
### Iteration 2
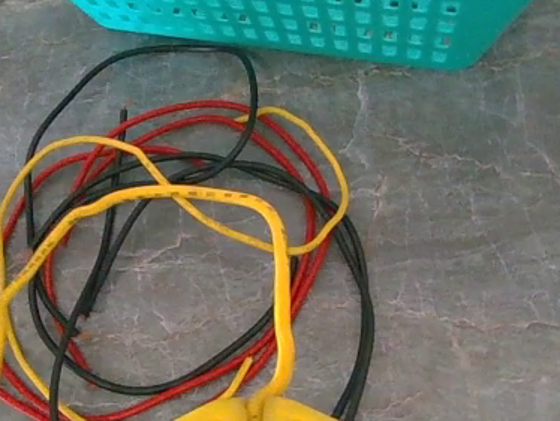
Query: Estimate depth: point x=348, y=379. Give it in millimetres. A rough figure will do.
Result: 223

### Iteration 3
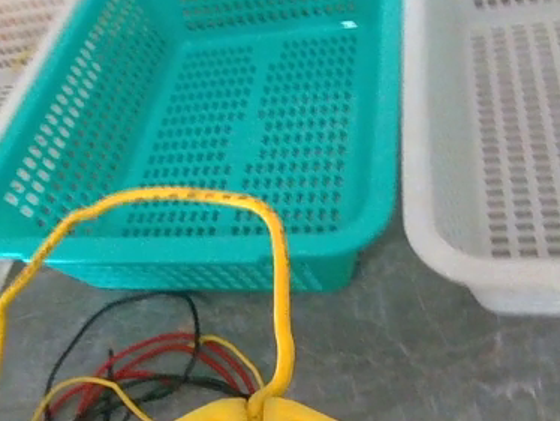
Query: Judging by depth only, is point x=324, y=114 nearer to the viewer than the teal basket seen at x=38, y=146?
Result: No
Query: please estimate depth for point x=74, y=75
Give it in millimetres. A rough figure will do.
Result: 449
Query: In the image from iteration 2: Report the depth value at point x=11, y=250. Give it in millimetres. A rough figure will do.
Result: 260

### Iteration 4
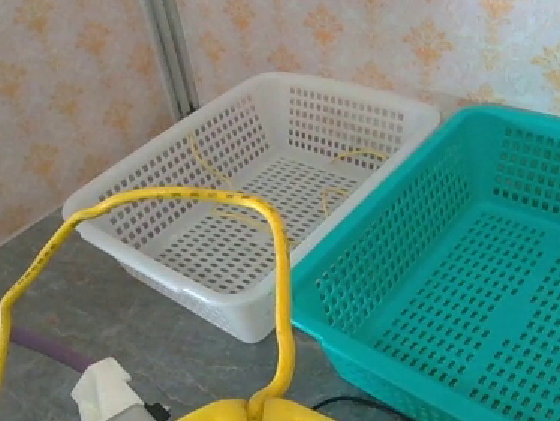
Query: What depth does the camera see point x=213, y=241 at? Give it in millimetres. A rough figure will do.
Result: 666

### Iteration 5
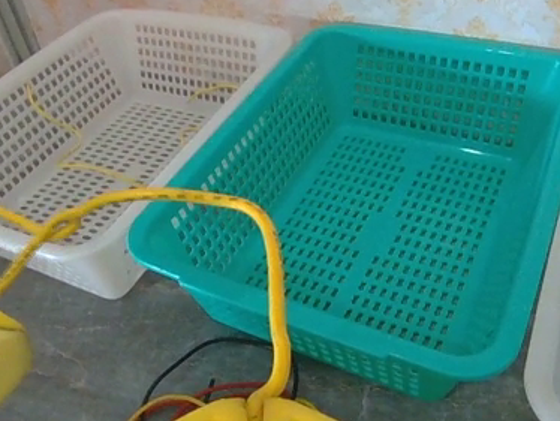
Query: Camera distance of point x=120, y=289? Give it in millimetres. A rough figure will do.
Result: 489
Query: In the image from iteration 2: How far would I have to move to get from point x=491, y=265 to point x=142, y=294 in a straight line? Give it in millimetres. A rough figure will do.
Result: 143
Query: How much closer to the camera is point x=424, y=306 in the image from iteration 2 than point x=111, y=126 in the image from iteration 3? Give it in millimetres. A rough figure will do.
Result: 252
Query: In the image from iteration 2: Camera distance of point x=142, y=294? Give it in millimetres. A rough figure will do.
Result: 245
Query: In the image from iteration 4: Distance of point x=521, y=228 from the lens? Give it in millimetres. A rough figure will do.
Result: 621
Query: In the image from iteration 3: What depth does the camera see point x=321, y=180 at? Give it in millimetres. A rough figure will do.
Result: 437
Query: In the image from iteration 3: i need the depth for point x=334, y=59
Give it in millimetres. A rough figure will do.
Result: 518
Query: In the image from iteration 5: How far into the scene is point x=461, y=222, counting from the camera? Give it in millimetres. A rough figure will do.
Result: 524
